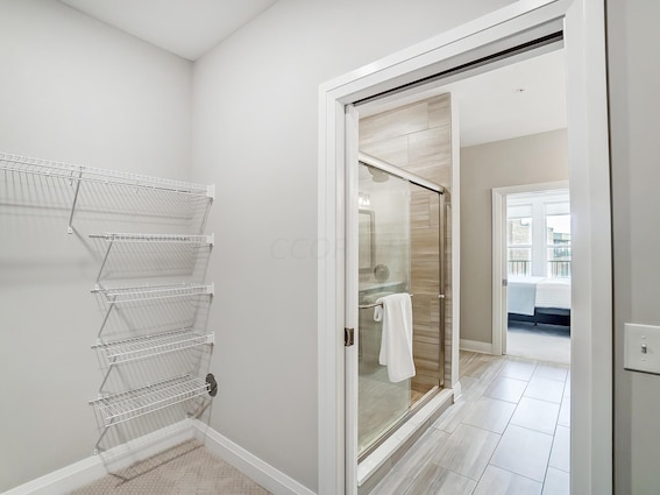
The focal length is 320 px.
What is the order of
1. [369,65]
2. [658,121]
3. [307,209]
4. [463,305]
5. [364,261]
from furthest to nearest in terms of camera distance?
[463,305]
[364,261]
[307,209]
[369,65]
[658,121]

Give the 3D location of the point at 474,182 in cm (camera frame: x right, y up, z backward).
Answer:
(198, 89, -428)

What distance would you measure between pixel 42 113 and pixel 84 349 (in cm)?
123

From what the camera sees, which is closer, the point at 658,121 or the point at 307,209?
the point at 658,121

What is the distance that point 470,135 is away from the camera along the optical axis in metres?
3.94

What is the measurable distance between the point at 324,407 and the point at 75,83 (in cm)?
208

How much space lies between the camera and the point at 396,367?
211 centimetres

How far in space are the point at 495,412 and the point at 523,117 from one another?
2.96 metres

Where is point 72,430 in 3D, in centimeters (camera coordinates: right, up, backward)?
(-134, -96, -173)

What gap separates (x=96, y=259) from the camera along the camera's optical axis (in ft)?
5.95

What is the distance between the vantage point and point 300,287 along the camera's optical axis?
154 centimetres

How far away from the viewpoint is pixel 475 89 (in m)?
2.81

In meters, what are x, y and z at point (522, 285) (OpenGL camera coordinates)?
(3.20, -0.64, -5.17)

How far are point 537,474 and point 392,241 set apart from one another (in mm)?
1647

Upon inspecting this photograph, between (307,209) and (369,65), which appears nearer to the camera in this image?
(369,65)

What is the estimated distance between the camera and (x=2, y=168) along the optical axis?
1506mm

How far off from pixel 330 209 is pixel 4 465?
1904mm

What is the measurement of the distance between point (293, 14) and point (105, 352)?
2052 millimetres

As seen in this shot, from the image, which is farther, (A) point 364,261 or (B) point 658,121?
(A) point 364,261

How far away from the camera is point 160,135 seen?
2.07 metres

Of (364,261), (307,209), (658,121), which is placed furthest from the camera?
(364,261)

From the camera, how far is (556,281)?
212 inches

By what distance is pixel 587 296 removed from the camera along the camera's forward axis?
32.2 inches
